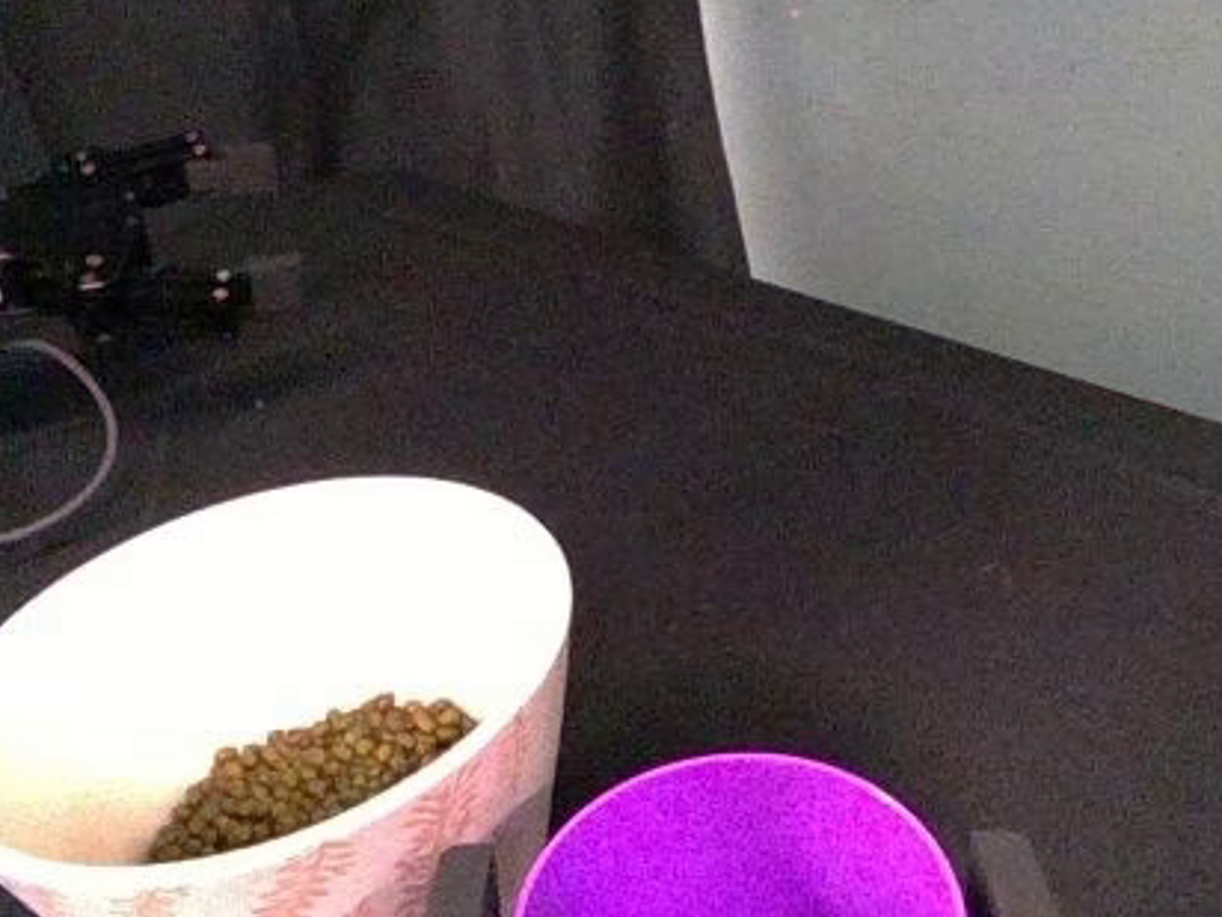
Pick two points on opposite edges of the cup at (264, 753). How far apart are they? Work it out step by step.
Actual size ≈ 12.3 cm
Edges: (39, 913), (557, 546)
Size in the image = √((557 − 39)² + (913 − 546)²) = 635 px
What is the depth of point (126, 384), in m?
0.581
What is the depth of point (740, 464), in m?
0.436
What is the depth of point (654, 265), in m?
0.628
